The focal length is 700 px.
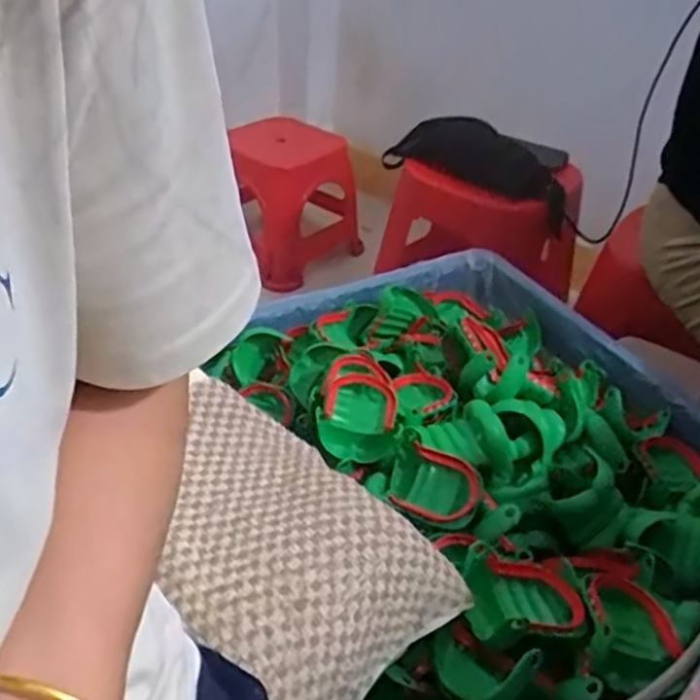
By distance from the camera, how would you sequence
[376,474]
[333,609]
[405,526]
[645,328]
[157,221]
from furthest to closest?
[645,328]
[376,474]
[405,526]
[333,609]
[157,221]

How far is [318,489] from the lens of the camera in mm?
571

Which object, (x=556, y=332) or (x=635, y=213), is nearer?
(x=556, y=332)

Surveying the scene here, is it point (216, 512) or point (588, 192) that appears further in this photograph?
point (588, 192)

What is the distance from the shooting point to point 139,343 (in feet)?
0.95

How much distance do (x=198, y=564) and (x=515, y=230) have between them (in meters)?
0.80

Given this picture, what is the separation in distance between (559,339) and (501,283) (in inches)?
5.47

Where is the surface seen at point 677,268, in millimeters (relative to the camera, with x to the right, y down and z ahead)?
(354, -88, 758)

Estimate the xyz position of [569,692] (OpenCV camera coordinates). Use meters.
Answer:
(0.168, 0.262, 0.536)

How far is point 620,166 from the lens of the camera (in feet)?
4.01

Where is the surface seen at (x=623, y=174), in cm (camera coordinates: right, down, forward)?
(47.0, -30.2, 120.5)

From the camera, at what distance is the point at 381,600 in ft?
1.66

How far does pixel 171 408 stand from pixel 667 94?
40.98 inches

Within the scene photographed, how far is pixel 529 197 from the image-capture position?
1116 millimetres

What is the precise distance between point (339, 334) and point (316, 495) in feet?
1.31

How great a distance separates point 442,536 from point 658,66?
944mm

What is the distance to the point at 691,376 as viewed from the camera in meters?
1.04

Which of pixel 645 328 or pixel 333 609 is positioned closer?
pixel 333 609

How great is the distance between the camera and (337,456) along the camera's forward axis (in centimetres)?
73.4

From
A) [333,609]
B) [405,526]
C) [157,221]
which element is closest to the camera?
[157,221]

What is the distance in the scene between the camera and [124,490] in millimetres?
315

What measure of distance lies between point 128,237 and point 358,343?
71.1cm

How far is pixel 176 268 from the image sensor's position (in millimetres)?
287
